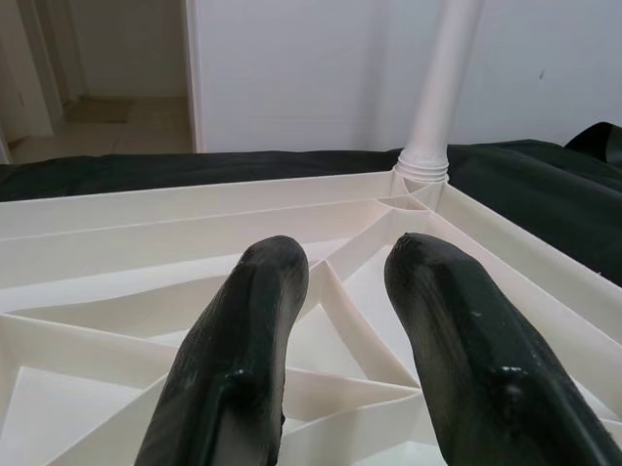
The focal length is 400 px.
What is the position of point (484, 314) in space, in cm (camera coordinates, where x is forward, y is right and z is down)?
(6.3, 2.8, 1.3)

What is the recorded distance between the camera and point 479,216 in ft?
1.026

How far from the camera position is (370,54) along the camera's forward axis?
0.454 meters

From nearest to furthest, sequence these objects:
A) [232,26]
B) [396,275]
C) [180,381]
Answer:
[180,381]
[396,275]
[232,26]

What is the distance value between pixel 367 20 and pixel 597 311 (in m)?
0.366

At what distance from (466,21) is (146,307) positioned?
0.301 m

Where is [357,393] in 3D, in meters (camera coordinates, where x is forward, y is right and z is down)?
(0.163, 0.019, 0.066)

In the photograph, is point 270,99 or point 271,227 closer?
point 271,227

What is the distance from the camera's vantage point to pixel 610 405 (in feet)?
0.629

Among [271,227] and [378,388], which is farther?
[271,227]

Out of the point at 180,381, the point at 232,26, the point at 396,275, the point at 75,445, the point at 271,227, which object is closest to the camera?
the point at 180,381

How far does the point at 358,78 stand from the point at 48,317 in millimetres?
398

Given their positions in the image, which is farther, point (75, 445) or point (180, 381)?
point (75, 445)

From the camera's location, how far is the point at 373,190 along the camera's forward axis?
1.194ft

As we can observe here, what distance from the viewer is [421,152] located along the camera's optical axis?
1.154 ft

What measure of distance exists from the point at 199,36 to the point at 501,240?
0.350 m

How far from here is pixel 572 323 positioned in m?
0.220

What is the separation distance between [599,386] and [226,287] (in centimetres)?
21.5

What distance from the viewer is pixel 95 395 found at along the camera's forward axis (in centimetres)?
17.0

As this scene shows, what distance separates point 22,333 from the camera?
0.176 meters

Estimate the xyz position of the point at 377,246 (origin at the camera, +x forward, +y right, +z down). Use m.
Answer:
(0.296, 0.049, 0.010)

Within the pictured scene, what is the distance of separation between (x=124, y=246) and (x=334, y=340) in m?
0.136

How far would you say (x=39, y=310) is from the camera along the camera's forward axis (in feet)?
0.606
